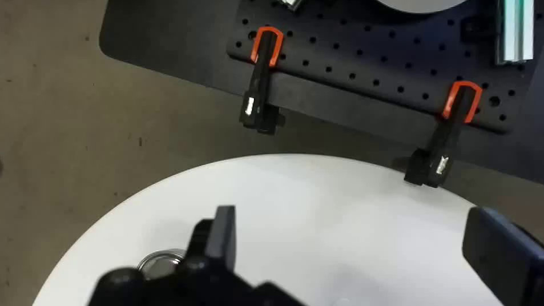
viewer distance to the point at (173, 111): 156 cm
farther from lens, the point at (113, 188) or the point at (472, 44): the point at (113, 188)
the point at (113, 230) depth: 64 cm
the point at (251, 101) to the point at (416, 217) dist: 26 cm
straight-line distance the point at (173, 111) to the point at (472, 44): 122 cm
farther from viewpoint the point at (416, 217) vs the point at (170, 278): the point at (416, 217)
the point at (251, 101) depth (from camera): 52 cm
